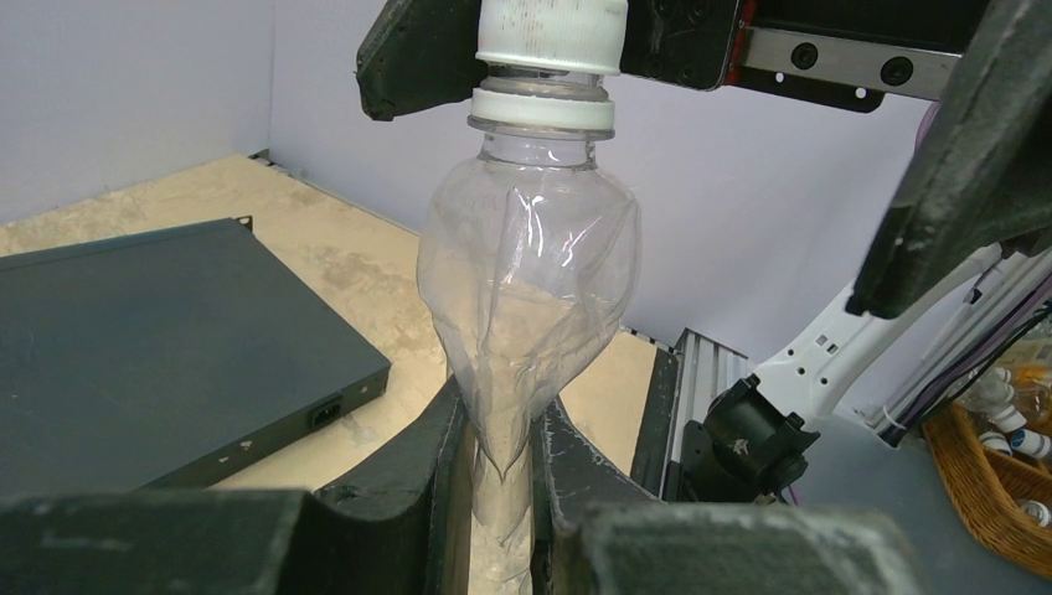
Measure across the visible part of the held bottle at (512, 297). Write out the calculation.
Actual span: about 4.8 cm
Opposite edges: (422, 297), (629, 297)
Apparent span = 629 - 422 = 207 px
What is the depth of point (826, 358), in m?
0.431
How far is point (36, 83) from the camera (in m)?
0.534
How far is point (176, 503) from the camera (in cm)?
3.3
